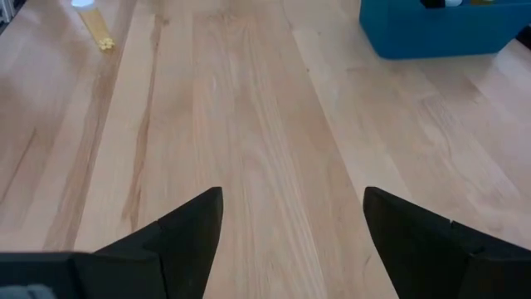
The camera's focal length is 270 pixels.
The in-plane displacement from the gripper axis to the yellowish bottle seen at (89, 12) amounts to 22.5cm to the left and 9.9cm up.
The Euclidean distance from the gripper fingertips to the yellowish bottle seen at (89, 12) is 36.0cm.
